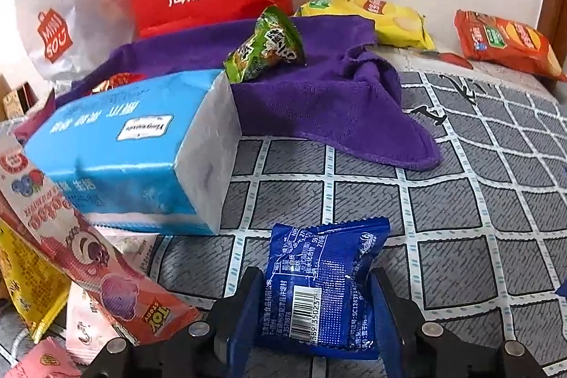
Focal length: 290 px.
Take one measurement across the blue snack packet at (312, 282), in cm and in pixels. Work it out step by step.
Physical size: about 4.0 cm
Endpoints: (266, 278), (368, 288)
Apparent size = sqrt((368 - 266)^2 + (288 - 278)^2) = 102 px
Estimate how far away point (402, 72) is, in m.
0.24
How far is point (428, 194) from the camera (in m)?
0.15
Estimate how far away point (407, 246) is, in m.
0.13
